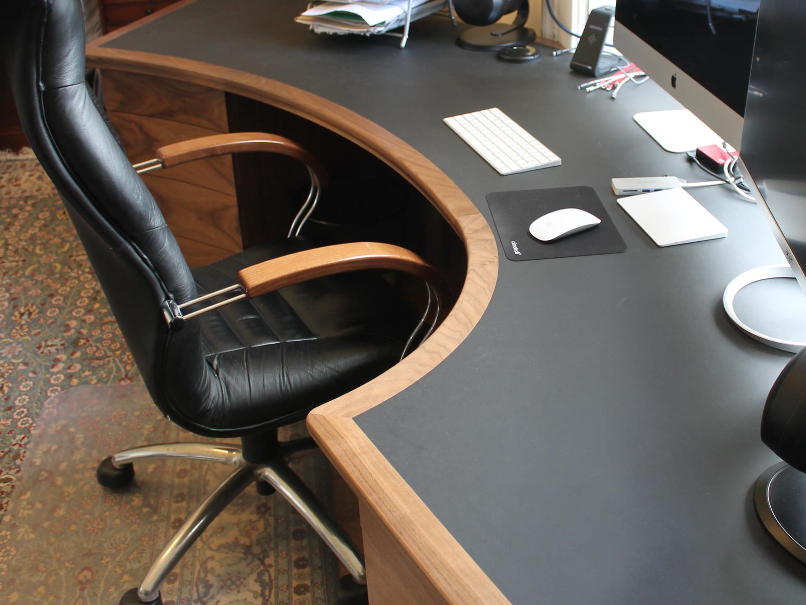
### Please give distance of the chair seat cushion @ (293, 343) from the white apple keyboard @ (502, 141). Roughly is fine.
about 0.5 meters

